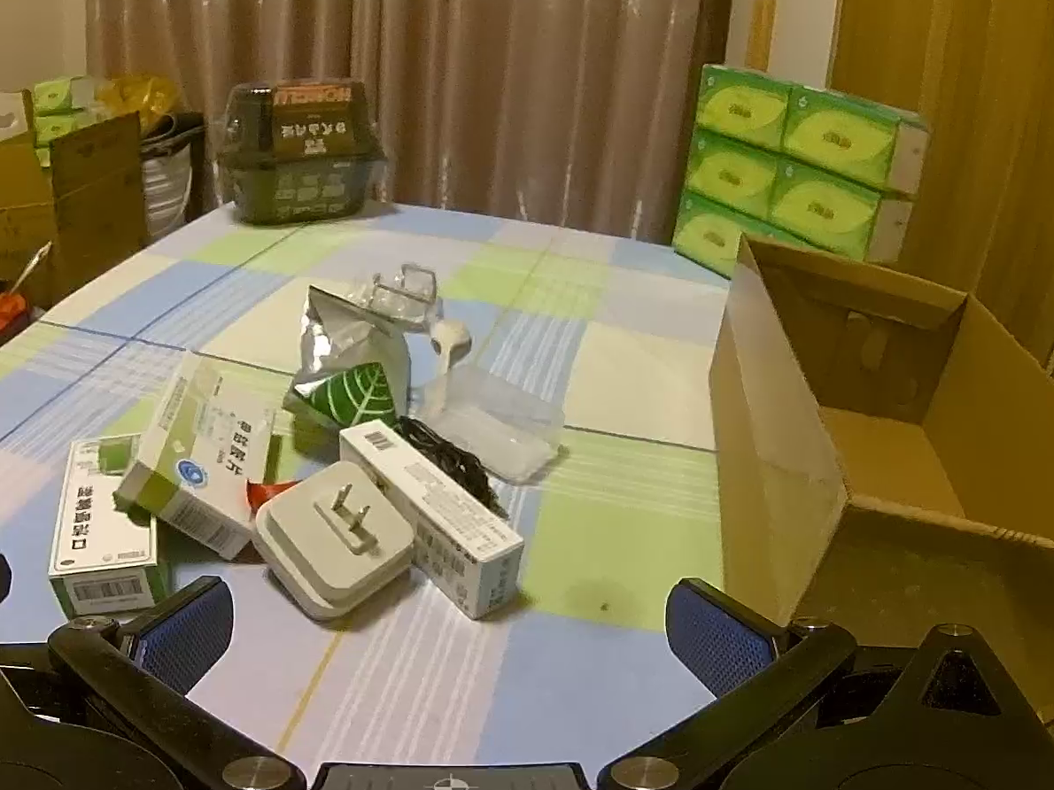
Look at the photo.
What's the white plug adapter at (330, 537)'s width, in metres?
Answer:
0.065 m
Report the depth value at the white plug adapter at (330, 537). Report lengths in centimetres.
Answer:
29.5 cm
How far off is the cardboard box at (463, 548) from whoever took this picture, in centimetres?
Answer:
29.4 cm
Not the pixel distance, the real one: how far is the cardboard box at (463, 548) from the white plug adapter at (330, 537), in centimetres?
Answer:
6.0 cm
